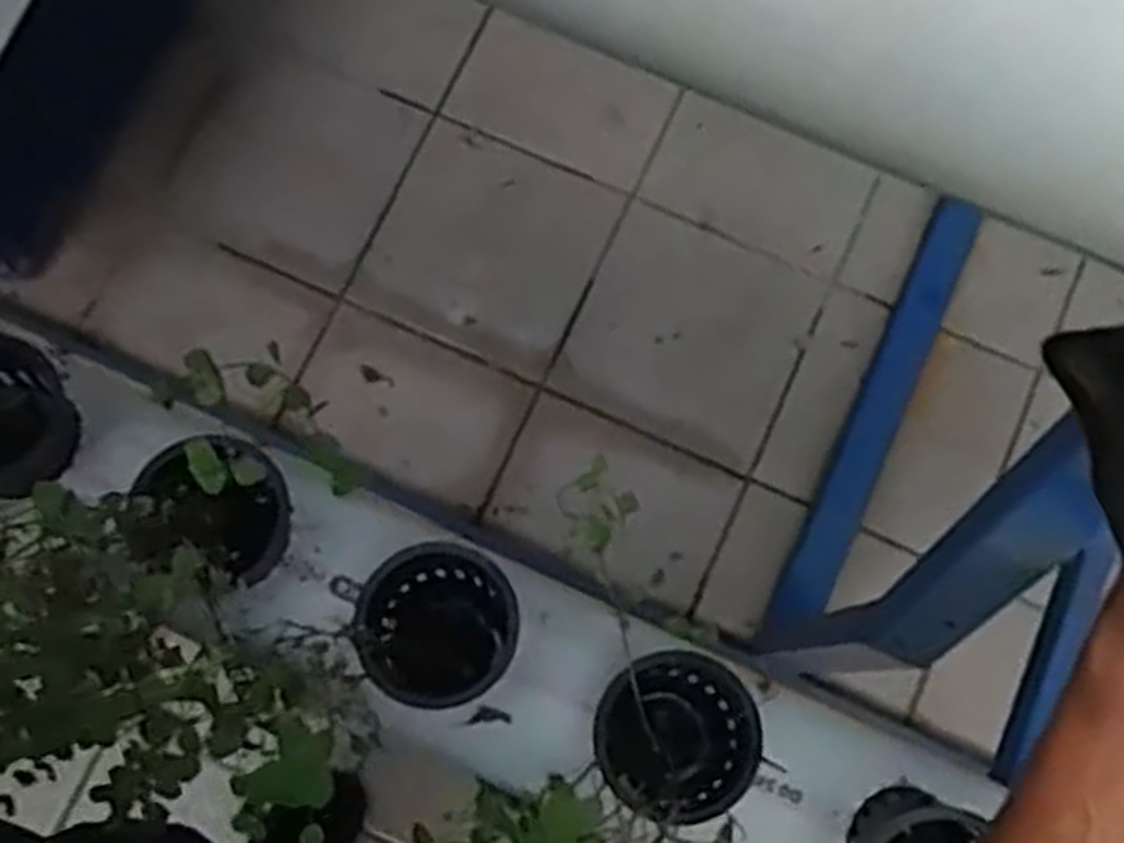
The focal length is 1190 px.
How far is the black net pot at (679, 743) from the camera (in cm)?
57.2
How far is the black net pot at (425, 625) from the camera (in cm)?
59.1
